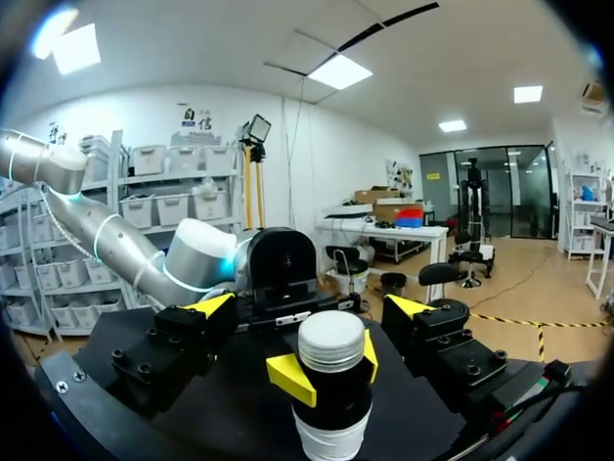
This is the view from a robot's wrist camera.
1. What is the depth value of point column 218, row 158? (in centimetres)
154.0
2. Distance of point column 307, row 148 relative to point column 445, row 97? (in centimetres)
218.5
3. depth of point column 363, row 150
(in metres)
3.125
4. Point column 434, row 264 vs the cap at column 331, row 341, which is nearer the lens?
cap at column 331, row 341
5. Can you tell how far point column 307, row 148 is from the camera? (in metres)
2.518
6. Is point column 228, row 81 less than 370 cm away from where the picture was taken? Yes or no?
yes
